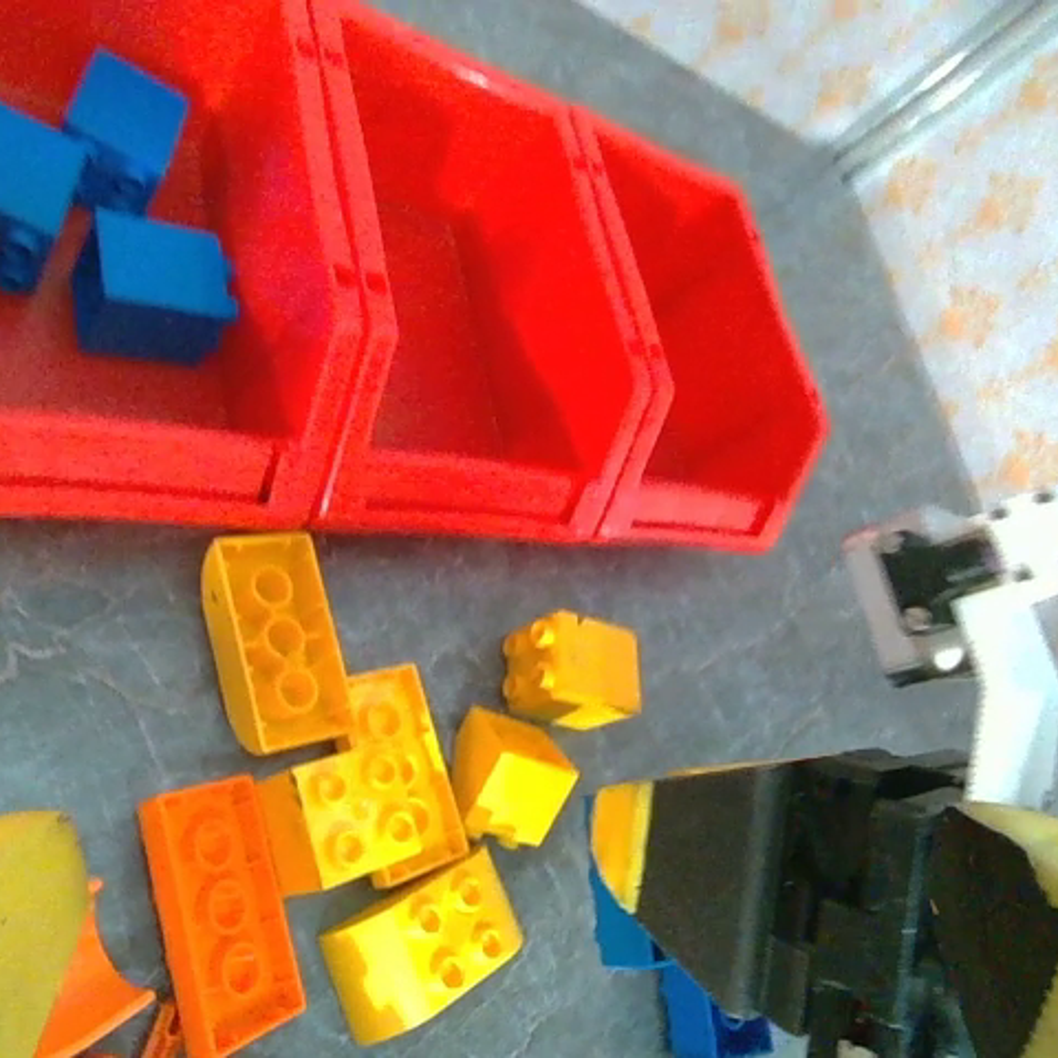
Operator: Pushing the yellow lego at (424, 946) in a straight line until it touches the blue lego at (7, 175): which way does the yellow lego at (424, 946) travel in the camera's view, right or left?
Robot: left
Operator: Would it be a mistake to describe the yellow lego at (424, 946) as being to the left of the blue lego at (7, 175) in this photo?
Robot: yes
